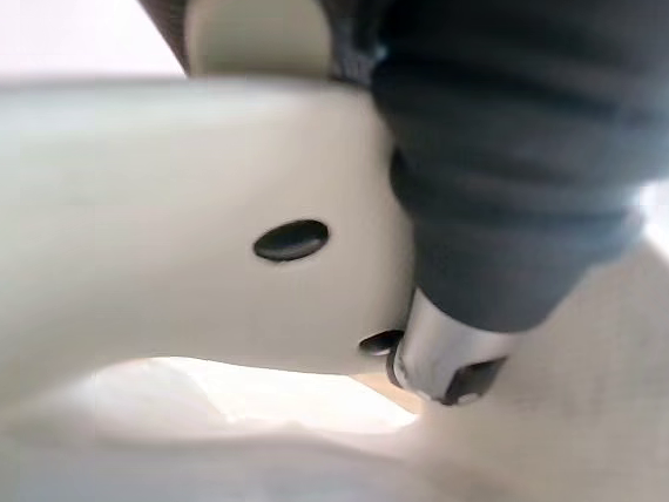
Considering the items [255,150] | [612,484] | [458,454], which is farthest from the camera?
[458,454]

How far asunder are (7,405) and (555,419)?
0.135m

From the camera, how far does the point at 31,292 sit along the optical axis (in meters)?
0.063

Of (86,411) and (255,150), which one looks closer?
(255,150)

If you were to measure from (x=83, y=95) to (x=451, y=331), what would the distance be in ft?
0.215

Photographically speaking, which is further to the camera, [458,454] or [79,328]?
[458,454]

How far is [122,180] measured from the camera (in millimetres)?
53

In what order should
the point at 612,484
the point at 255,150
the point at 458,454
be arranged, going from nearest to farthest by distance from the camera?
1. the point at 255,150
2. the point at 612,484
3. the point at 458,454

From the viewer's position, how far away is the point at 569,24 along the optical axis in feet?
0.110

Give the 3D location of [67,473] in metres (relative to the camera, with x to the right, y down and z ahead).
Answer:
(-0.075, 0.062, 0.094)

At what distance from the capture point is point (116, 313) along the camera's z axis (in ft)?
0.239

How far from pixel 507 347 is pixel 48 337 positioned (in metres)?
0.092

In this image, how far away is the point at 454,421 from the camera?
100 mm

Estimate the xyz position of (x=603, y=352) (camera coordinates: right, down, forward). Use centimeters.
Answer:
(5.6, 2.1, 7.3)

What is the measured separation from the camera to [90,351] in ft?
0.266

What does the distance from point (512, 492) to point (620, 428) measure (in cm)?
3.5

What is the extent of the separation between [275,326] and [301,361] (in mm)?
16

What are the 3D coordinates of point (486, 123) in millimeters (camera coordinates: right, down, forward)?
(16, -14, 40)

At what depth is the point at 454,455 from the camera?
100 mm

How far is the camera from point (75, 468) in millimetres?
95

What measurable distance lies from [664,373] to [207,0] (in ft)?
0.345

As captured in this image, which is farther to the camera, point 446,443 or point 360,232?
point 446,443

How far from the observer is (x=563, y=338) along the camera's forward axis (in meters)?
0.075
